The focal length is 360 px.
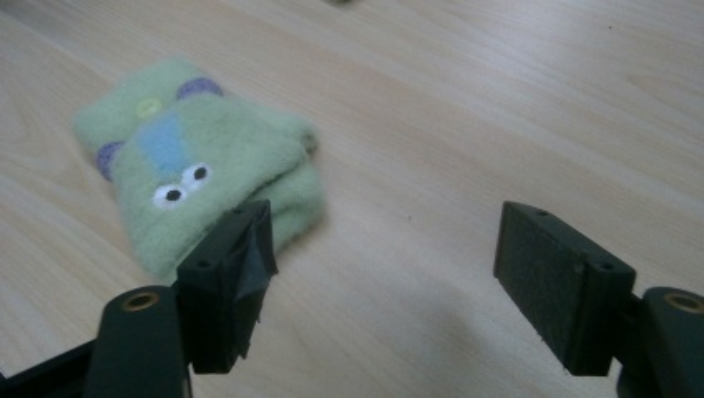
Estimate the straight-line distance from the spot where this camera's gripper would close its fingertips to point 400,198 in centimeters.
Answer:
4.0

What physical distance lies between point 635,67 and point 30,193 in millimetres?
291

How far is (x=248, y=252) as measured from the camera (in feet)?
0.254

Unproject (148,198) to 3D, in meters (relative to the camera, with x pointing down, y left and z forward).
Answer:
(0.000, 0.070, 0.124)

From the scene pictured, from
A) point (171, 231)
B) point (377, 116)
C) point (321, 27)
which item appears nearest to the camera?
point (171, 231)

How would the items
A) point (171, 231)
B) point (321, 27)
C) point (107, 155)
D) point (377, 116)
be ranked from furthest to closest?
1. point (321, 27)
2. point (377, 116)
3. point (107, 155)
4. point (171, 231)

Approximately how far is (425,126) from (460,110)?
20 mm

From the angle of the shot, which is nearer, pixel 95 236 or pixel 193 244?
pixel 193 244

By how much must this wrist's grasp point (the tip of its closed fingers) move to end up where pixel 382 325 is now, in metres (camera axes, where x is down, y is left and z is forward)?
(0.038, -0.002, 0.014)

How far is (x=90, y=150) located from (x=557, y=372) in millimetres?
193

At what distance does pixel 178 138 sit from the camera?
0.439ft

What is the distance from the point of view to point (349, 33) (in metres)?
0.199

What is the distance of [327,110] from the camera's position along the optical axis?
174 millimetres

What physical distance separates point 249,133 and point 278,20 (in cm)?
10.6

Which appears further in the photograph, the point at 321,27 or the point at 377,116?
the point at 321,27

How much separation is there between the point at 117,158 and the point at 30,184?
0.203 feet

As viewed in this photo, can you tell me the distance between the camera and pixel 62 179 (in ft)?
0.533

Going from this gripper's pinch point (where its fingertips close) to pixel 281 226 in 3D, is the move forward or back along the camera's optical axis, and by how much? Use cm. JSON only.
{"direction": "forward", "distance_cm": 2.0}

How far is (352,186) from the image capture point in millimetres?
154

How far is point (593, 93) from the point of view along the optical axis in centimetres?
17.0

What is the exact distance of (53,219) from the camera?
15.3cm

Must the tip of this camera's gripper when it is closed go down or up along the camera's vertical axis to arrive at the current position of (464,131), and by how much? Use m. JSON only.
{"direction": "up", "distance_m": 0.037}

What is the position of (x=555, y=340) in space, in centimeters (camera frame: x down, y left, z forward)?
(2.9, -4.1, 7.3)

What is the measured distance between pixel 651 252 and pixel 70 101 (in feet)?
0.890

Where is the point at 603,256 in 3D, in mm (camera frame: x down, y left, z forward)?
(11, -48, 68)

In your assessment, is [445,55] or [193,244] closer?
[193,244]

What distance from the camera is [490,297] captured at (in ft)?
0.423
